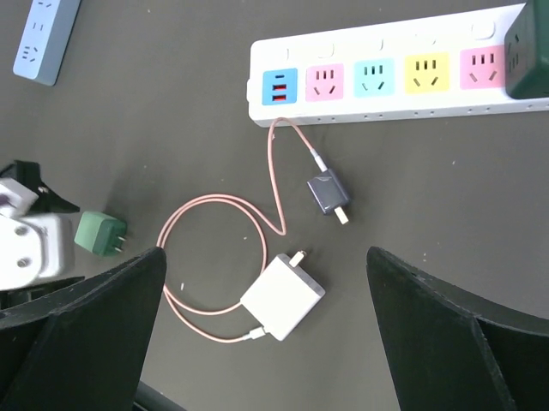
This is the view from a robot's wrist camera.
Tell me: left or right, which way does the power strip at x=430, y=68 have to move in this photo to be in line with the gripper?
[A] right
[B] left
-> [B]
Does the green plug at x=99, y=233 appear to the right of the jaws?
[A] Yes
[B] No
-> [B]
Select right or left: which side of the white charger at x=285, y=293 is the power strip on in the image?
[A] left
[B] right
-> [B]
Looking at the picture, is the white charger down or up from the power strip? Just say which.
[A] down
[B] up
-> [A]
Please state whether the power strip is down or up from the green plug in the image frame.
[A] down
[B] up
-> [B]
